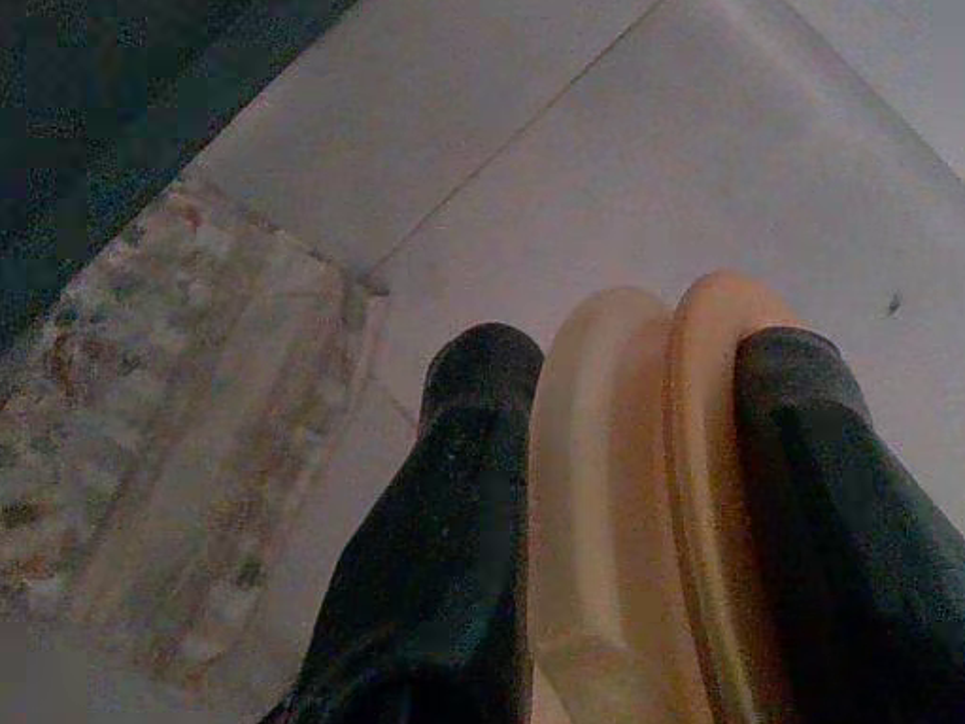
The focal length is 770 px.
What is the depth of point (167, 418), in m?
0.601
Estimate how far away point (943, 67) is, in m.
0.540
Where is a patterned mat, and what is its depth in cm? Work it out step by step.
Position in the image: (148, 433)
Edges: (65, 621), (240, 217)
Apparent size = √((240 − 65)² + (621 − 217)²) = 440 px
True size ≈ 34.4 cm
Depth = focal length × true size / apparent size = 770 × 34.4 / 440 = 60.2 cm
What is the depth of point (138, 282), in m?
0.600
